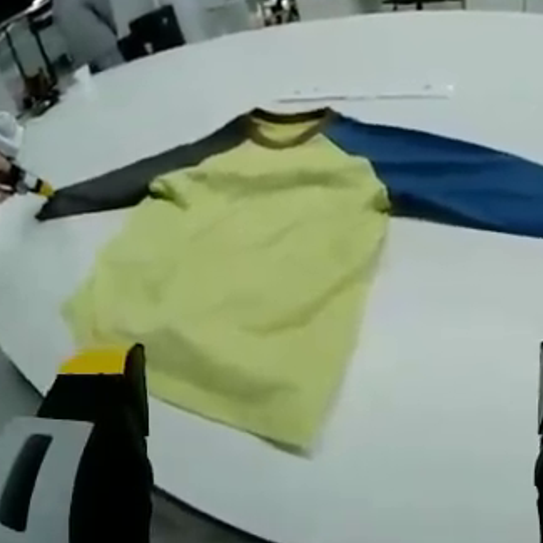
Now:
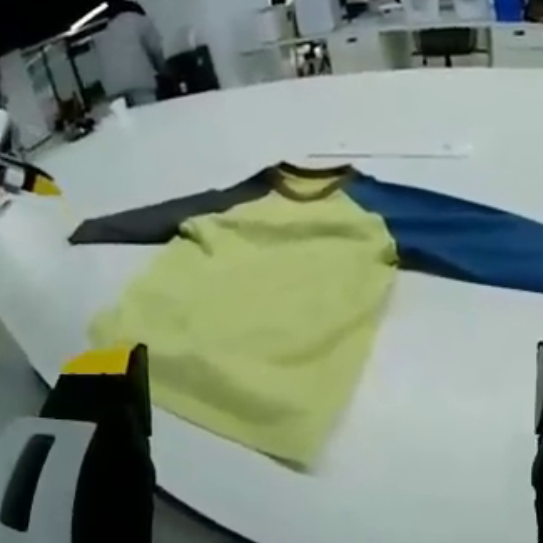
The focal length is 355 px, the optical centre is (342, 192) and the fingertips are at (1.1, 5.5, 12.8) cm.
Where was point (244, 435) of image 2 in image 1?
[232, 416]
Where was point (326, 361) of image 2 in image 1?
[316, 328]
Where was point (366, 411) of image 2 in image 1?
[362, 380]
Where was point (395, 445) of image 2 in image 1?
[398, 418]
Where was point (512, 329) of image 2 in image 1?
[515, 282]
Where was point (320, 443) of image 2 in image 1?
[314, 422]
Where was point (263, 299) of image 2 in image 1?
[242, 259]
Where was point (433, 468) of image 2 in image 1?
[441, 442]
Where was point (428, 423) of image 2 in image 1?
[433, 391]
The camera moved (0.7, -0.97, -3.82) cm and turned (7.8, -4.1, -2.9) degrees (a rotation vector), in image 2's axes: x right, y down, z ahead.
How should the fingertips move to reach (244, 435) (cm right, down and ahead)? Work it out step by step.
Same point in image 1: (232, 416)
Lens distortion: too large to triangulate
Estimated depth ≈ 23.5 cm
Right of the camera ≈ -8.1 cm
Down from the camera ≈ 20.0 cm
From the fingertips = (right, down, depth) - fingertips = (-8.1, 20.0, 23.5) - (1.1, 5.5, 12.8) = (-9.2, 14.5, 10.7) cm
Would the fingertips close on that exact spot? no
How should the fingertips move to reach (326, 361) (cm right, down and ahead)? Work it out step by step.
Same point in image 1: (316, 328)
Lens distortion: too large to triangulate
Estimated depth ≈ 28.9 cm
Right of the camera ≈ -1.4 cm
Down from the camera ≈ 15.0 cm
From the fingertips = (right, down, depth) - fingertips = (-1.4, 15.0, 28.9) - (1.1, 5.5, 12.8) = (-2.5, 9.5, 16.1) cm
Would the fingertips close on that exact spot? no
